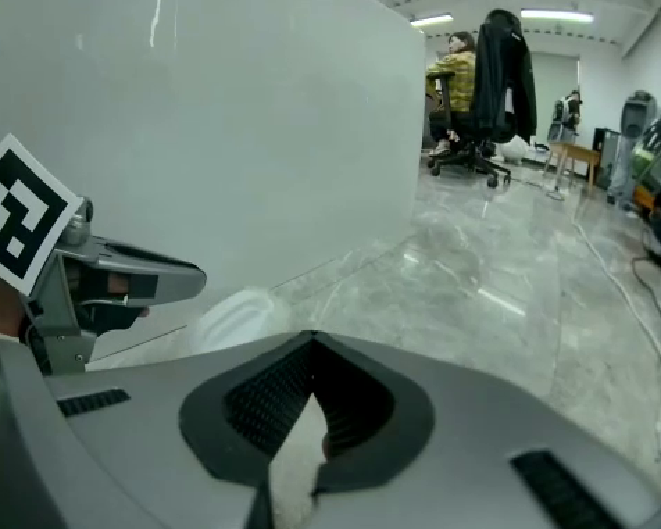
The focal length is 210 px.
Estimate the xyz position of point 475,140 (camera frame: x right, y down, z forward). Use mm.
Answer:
(997, -784, 1113)

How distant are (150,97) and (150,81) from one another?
2.0 cm

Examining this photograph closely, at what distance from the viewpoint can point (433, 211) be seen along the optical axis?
2.363 feet

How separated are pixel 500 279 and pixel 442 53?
226.75 inches

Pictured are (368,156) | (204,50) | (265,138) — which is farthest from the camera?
(368,156)

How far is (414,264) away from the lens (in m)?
0.457

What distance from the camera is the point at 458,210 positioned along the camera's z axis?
73.3 centimetres

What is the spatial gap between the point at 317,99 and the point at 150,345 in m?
0.468

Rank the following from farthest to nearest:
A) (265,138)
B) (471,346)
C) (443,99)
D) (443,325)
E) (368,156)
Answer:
(443,99) → (368,156) → (443,325) → (471,346) → (265,138)

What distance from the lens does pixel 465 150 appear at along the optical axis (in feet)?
4.094

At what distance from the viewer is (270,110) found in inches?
9.11

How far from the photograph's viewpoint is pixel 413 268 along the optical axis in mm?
445

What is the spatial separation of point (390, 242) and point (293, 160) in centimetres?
33.9

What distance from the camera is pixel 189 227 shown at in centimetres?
24.2

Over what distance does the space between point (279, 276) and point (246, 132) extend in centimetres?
25.5

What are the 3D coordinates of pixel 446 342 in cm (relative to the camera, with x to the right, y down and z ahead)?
(17.4, 12.0, 29.6)

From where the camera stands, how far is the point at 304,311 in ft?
1.142

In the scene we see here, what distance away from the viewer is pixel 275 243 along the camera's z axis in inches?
13.71

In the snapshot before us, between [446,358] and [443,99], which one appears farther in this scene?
[443,99]

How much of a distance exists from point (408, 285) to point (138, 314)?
415mm

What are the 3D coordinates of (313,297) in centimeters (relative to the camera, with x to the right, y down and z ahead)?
(-3.0, 6.0, 37.5)

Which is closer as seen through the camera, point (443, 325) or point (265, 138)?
point (265, 138)

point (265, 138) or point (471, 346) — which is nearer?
point (265, 138)
